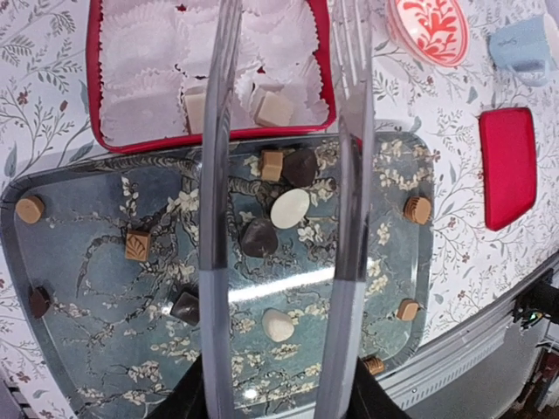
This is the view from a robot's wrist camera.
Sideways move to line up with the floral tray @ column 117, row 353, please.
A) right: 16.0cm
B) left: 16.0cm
B) left: 16.0cm
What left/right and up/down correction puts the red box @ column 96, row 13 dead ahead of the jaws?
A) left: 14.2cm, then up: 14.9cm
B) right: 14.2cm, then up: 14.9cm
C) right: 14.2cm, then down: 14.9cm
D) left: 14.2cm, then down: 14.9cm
A) left: 14.2cm, then up: 14.9cm
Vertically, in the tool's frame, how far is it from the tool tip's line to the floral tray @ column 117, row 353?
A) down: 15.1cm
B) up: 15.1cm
A) down: 15.1cm
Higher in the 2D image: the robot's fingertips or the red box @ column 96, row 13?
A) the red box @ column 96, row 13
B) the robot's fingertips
A) the red box @ column 96, row 13
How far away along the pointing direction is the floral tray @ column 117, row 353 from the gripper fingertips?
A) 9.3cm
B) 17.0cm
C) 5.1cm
A) 9.3cm
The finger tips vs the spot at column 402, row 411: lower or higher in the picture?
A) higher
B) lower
A) higher
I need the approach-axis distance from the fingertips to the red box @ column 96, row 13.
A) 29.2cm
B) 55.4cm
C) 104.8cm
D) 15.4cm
D) 15.4cm
